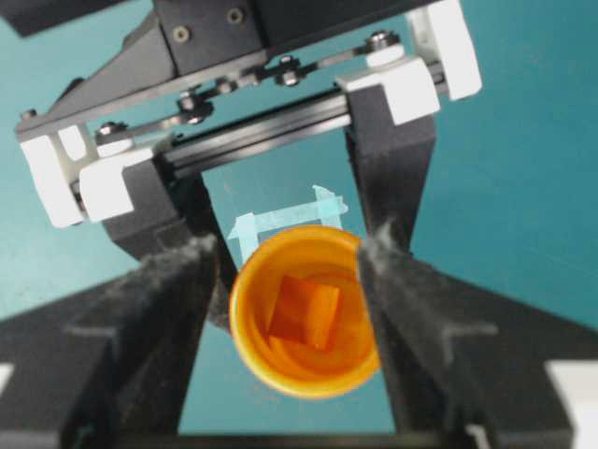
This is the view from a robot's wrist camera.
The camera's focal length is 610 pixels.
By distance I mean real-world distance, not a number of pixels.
The estimated distance from pixel [366, 112] to pixel [566, 204] is 21.4cm.
The camera sees pixel [566, 204] at a depth of 37.9cm.
The estimated depth of pixel [71, 369] from the camera is 8.1cm.
The distance between the lens and pixel [406, 317] is 11.1cm.
Between pixel [495, 314] and pixel [116, 166], the more distant from the lens is pixel [116, 166].
